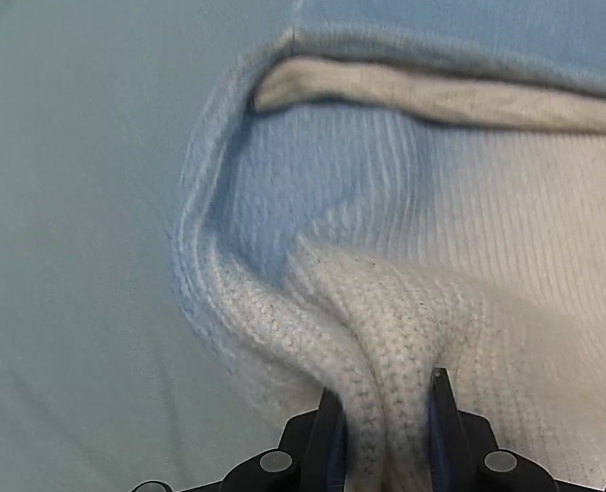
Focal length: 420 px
Q1. Find the distance between pixel (40, 112) and the camera. Give it in inches. Roughly is fine. Return JSON.
A1. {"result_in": 13}

Q2. From where this photo was taken, how far away is pixel (67, 47), in inches? Roughly is fine. Return JSON.
A2. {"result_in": 14}

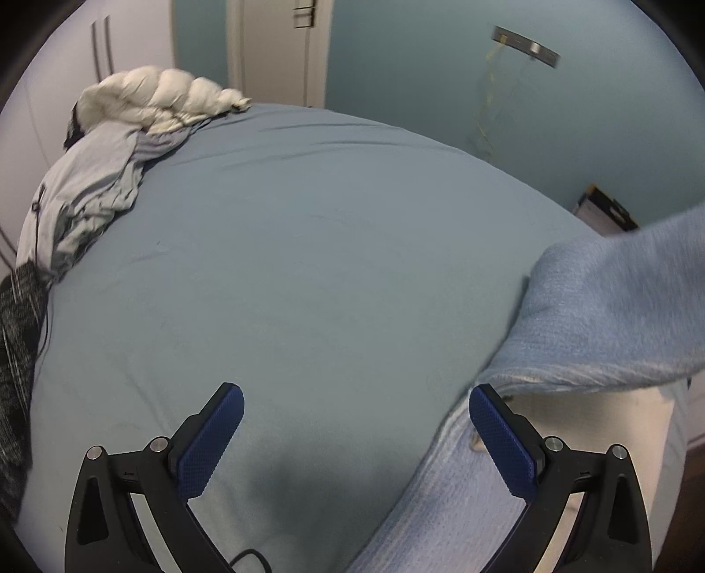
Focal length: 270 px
Q3. Find the distance between pixel (481, 127) and the camera. Give it in inches. Roughly is fine. Return JSON.
A3. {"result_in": 45}

Q4. From where this photo was taken, how far away is pixel (137, 356), in inches? Roughly is fine. Return JSON.
A4. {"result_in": 9}

